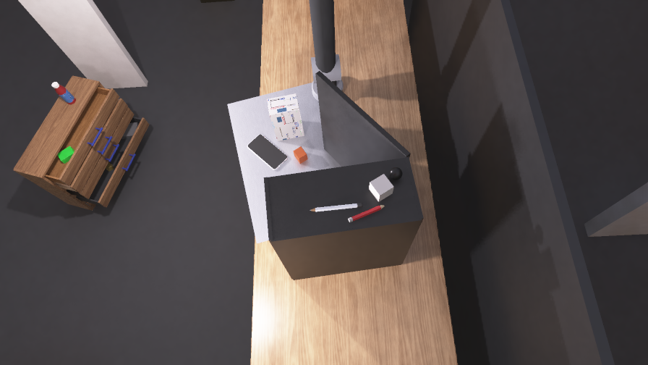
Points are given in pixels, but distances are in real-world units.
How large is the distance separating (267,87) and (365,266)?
0.771 metres

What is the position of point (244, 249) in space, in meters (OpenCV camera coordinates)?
(-0.421, 0.356, 2.279)

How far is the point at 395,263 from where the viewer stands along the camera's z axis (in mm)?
1290

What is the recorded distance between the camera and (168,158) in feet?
8.312

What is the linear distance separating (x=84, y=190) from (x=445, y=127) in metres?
1.808

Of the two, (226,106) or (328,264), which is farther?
(226,106)

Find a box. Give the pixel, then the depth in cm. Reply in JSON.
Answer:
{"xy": [286, 116], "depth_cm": 139.0}

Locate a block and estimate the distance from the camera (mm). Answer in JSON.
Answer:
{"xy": [381, 187], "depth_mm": 932}

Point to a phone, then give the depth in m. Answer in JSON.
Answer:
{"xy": [267, 152], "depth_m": 1.488}

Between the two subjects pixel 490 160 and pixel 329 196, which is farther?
pixel 490 160

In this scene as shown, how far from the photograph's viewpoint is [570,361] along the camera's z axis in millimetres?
791

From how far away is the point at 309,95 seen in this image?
158.8 centimetres

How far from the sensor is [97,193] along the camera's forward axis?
2.354 m

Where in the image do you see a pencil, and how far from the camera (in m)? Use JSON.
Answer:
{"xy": [365, 213], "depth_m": 0.940}

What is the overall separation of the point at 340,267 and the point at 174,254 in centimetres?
135.6

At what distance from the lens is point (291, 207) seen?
966 mm

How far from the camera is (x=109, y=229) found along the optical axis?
2.368 metres

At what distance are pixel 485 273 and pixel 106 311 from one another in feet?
6.162

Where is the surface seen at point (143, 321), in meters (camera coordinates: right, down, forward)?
(-0.907, 0.700, 2.153)

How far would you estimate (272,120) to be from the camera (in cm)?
139.3

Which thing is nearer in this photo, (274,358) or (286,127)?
(274,358)
